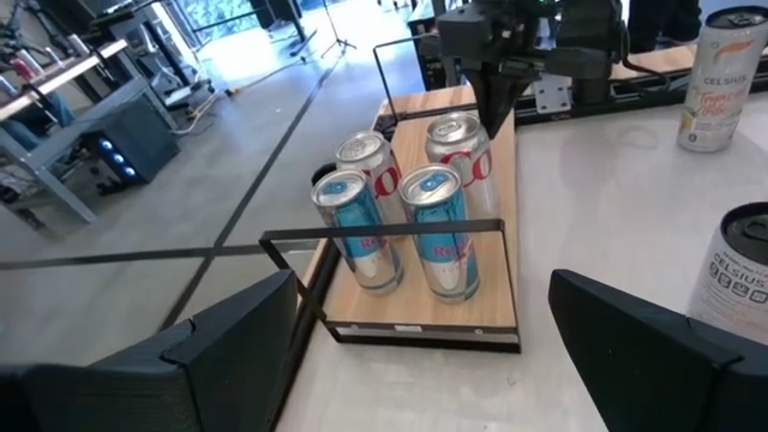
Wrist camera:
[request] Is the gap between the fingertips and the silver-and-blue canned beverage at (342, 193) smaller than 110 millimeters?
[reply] no
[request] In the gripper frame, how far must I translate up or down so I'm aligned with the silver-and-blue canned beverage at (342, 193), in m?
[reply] down: 0.042 meters
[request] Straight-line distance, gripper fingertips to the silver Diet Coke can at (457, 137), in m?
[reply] 0.293 meters
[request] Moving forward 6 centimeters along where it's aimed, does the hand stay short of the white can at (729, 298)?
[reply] yes
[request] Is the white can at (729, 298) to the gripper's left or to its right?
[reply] right
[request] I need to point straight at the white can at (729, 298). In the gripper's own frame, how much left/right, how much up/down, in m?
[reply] right: 0.206 meters; down: 0.075 meters
